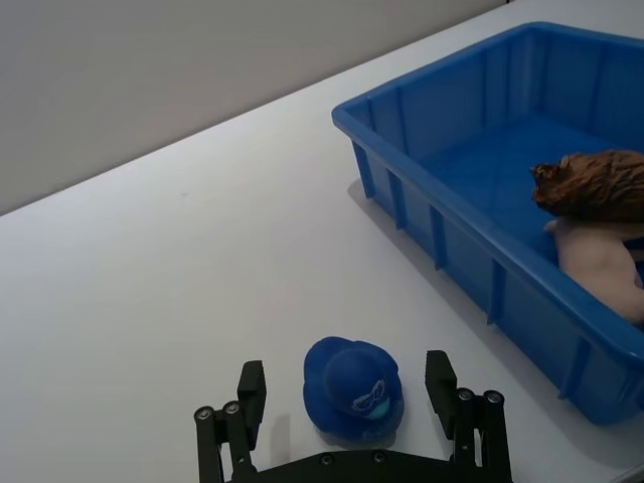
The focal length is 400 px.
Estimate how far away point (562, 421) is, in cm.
16.2
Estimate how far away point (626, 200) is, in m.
0.18
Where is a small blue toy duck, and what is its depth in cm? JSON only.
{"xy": [354, 390], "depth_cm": 15.0}
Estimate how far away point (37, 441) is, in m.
0.20
